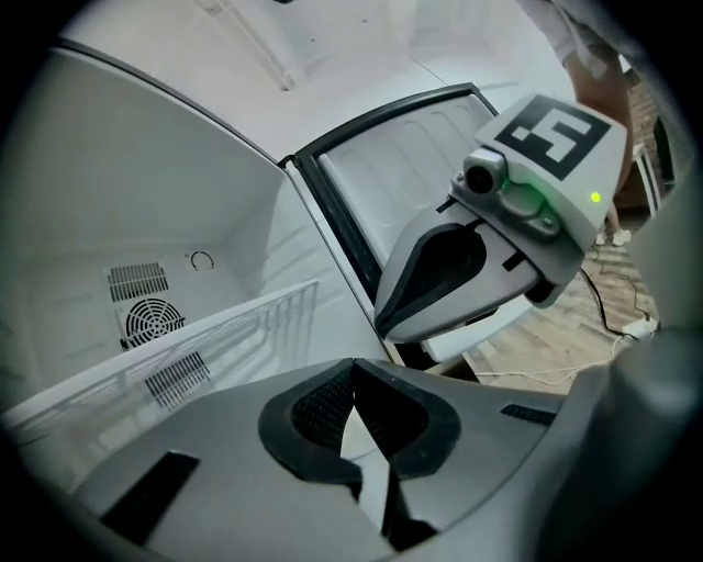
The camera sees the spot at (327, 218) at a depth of 10 in.
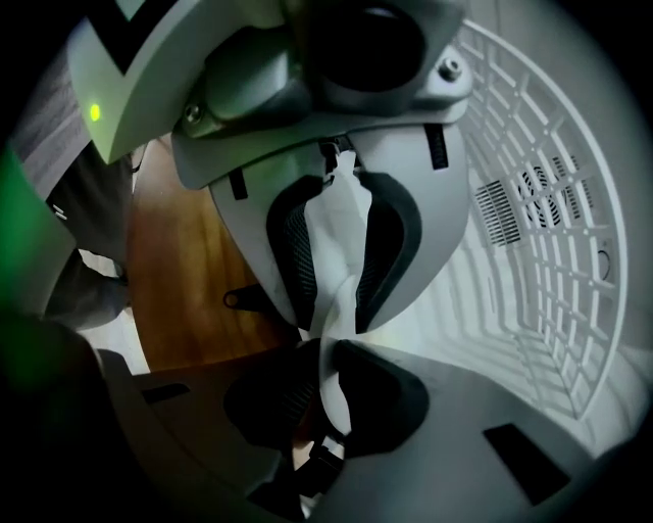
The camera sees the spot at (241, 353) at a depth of 5 in.
